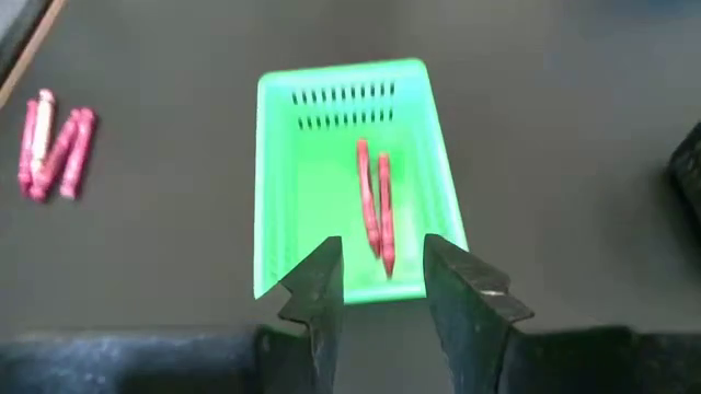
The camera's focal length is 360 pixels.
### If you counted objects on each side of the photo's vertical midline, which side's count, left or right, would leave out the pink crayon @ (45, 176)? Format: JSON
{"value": "right"}

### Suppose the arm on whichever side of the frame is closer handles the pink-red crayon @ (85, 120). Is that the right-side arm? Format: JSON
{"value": "no"}

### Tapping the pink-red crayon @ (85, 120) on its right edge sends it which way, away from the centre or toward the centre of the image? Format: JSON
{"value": "away from the centre"}

